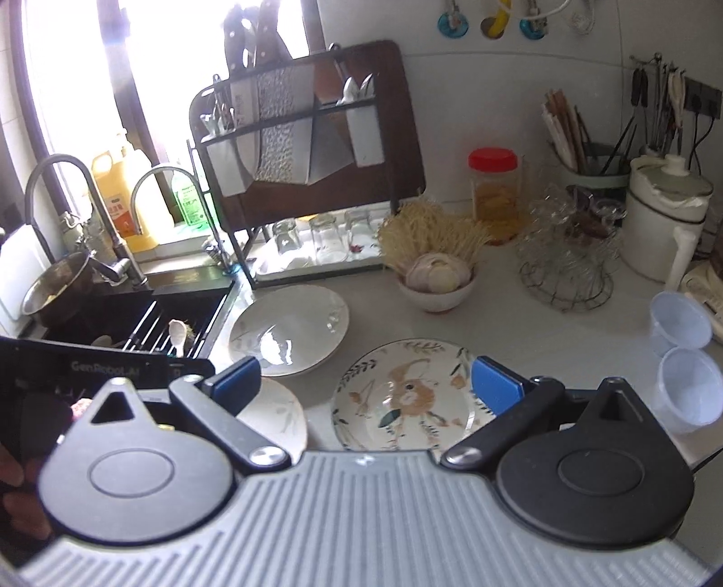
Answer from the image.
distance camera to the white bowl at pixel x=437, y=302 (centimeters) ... 44.0
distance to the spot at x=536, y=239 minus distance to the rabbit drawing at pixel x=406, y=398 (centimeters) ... 6.8
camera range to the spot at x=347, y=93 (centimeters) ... 43.7
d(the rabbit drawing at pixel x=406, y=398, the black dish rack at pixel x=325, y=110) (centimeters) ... 40.5
